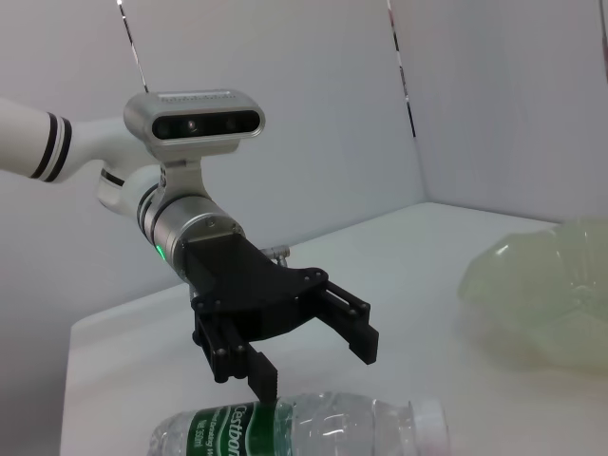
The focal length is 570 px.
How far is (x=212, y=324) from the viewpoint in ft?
1.024

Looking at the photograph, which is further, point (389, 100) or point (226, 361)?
point (389, 100)

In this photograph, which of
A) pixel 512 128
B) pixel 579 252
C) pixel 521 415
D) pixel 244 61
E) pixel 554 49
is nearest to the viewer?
pixel 521 415

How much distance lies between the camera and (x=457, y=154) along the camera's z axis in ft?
2.901

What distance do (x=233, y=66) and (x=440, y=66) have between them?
308 millimetres

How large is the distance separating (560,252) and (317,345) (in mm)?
236

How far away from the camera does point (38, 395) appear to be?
87.0 cm

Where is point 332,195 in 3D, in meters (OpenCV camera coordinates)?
(0.036, -0.057, 0.957)

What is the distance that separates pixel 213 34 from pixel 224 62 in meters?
0.041

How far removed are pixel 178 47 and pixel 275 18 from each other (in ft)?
0.505

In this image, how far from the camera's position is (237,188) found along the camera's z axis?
0.908 metres

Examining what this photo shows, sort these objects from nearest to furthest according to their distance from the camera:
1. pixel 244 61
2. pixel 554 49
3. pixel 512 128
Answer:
1. pixel 554 49
2. pixel 512 128
3. pixel 244 61

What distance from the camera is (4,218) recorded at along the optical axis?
0.812 m

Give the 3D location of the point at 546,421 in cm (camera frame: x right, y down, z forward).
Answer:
(14.9, 12.1, 36.6)

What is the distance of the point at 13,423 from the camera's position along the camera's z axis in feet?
2.845

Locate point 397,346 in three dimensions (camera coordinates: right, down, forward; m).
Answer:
(0.077, 0.104, 0.510)

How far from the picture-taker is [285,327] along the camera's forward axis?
1.073 ft

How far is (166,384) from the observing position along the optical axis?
549mm

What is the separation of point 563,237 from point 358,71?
507 millimetres

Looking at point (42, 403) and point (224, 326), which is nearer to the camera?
point (224, 326)

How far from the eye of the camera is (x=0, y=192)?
0.804m

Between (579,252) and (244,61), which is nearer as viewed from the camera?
(579,252)

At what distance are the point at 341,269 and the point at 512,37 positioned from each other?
353mm
